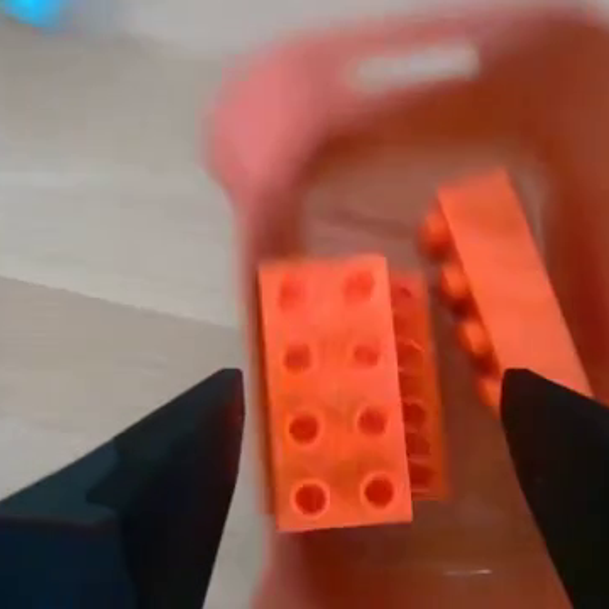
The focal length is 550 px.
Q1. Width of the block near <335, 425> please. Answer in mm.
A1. Something like 33 mm.

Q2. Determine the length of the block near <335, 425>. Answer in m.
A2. Best guess, 0.065 m.

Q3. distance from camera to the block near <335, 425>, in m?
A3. The camera is 0.134 m from the block near <335, 425>.

